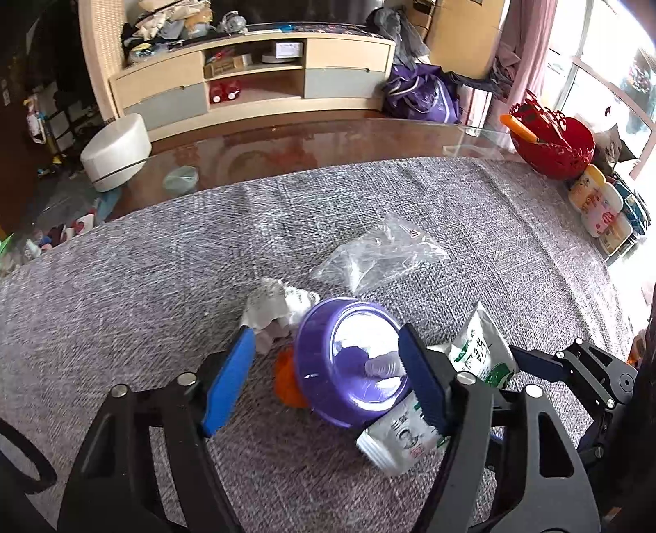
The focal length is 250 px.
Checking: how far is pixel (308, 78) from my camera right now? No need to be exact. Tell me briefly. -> Approximately 102 cm.
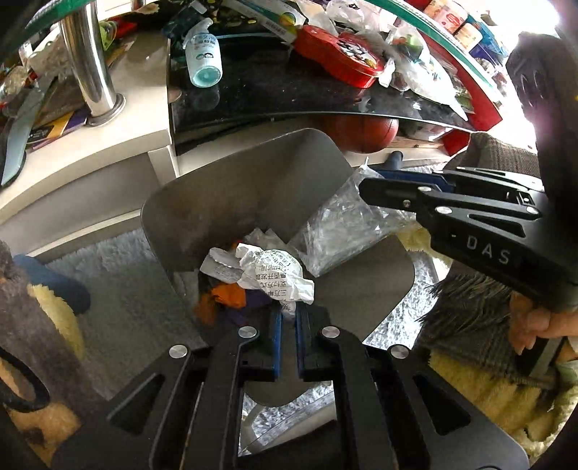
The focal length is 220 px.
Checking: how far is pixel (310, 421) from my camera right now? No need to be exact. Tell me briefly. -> Approximately 18 cm.
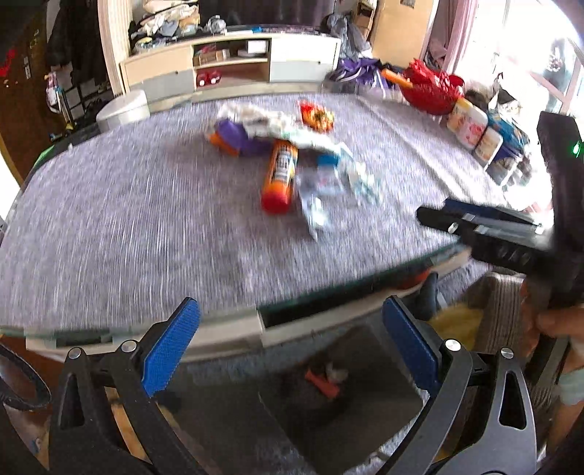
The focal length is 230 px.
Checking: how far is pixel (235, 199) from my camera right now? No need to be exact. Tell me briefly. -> Approximately 22 cm.
